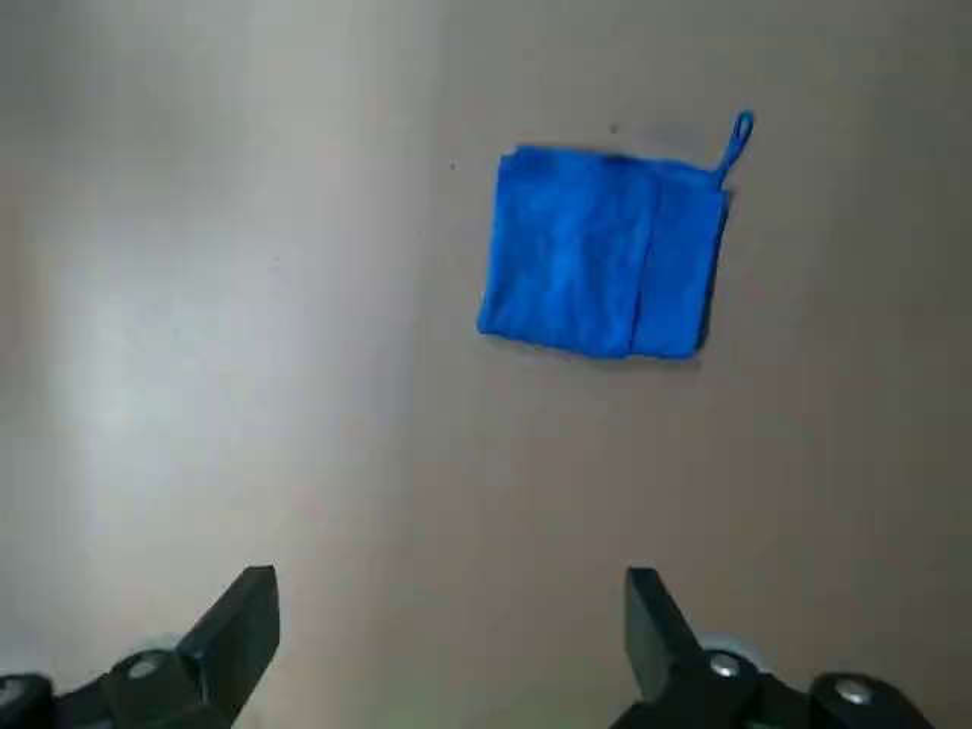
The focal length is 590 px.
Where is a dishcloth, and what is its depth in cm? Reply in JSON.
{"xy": [606, 254], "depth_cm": 45.0}
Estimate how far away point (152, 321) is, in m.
0.478
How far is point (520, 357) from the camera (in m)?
0.480
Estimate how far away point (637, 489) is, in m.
0.510
